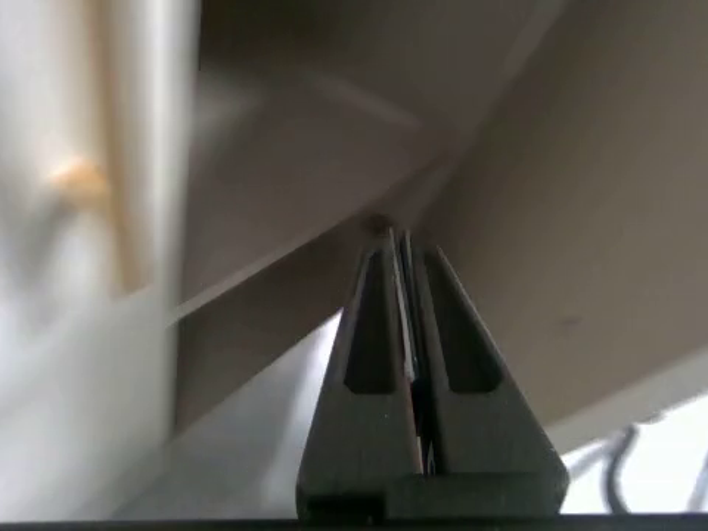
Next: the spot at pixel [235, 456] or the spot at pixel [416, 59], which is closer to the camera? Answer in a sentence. The spot at pixel [416, 59] is closest.
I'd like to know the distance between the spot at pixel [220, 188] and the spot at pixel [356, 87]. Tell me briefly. approx 234 millimeters
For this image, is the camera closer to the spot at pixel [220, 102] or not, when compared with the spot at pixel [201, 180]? No.
